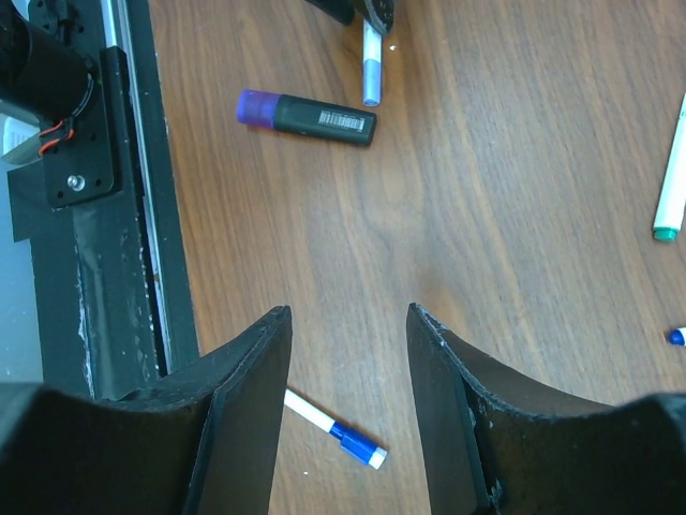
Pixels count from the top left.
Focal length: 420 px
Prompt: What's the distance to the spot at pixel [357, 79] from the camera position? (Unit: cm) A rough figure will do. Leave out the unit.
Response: 31

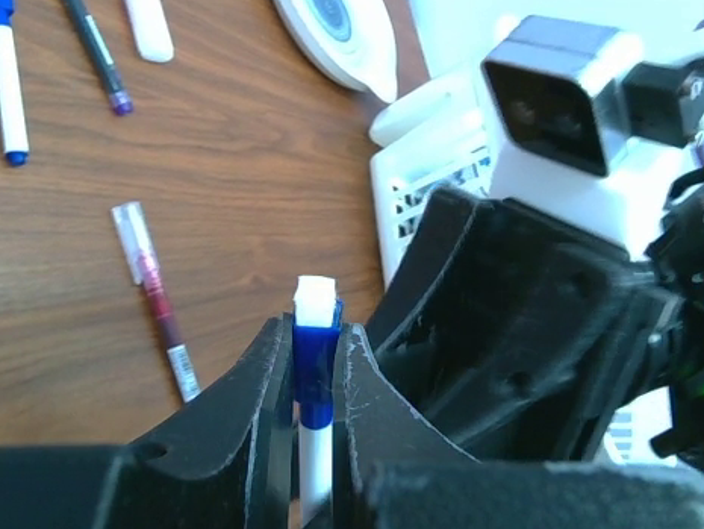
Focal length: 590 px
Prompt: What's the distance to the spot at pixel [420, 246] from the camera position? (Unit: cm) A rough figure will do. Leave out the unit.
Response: 20

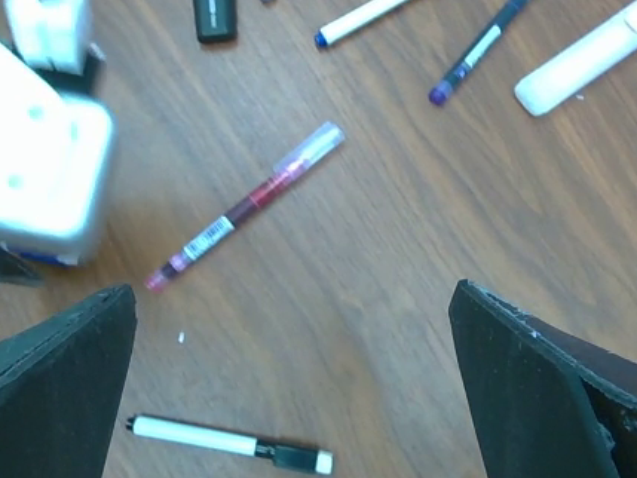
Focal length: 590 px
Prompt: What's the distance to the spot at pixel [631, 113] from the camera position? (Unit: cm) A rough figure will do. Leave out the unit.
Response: 34

